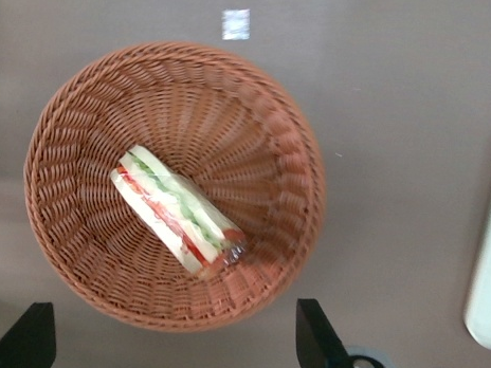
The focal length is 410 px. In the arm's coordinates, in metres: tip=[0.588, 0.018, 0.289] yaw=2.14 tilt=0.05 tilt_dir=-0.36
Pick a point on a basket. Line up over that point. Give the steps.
Basket: pixel (217, 121)
Going straight down, the gripper lands at: (200, 154)
Error right in the picture: about 0.018 m
Error up in the picture: about 0.036 m
Picture right, in the arm's axes = (cos(yaw), sin(yaw)) = (cos(2.14), sin(2.14)) = (-0.539, 0.842)
Picture up, in the arm's axes = (-sin(yaw), cos(yaw)) = (-0.842, -0.539)
Move = error right * picture right + error up * picture up = 0.018 * (-0.539, 0.842) + 0.036 * (-0.842, -0.539) = (-0.040, -0.004) m
Goal = tip + move = (0.588, 0.018) + (-0.040, -0.004) = (0.548, 0.014) m
Length of the move = sqrt((-0.040)^2 + (-0.004)^2) = 0.040 m
Lined up before the move (within 0.02 m)? 0.040 >= 0.02, so no
